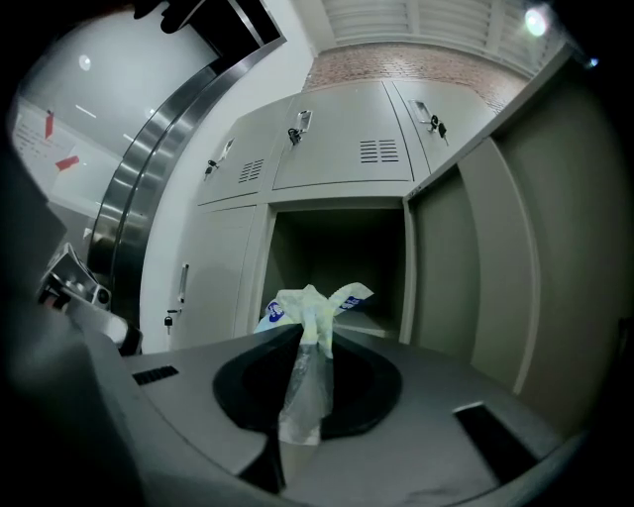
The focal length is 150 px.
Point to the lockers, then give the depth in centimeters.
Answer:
[337,149], 26.0 centimeters

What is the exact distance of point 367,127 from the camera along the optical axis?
25.0 centimetres

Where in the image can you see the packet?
[315, 296]

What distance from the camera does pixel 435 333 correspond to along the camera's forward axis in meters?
0.128

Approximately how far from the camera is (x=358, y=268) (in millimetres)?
587

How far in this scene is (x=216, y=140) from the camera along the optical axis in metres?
0.459

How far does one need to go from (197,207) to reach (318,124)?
0.422 metres

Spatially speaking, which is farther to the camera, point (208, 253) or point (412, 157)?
point (208, 253)

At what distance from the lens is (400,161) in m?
0.213

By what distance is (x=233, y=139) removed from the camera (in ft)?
1.379

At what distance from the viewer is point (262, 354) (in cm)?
6.4

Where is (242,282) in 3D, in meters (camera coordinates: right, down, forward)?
(-0.138, 0.058, 0.262)

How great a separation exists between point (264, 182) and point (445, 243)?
0.335 meters

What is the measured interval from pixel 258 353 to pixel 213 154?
26.76 inches

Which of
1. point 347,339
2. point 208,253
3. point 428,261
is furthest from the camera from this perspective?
point 208,253

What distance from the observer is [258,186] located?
0.305 meters

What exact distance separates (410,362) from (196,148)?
72.5cm

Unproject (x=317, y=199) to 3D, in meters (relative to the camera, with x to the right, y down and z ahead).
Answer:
(0.004, -0.092, 0.251)

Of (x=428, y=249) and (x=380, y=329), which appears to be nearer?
(x=428, y=249)
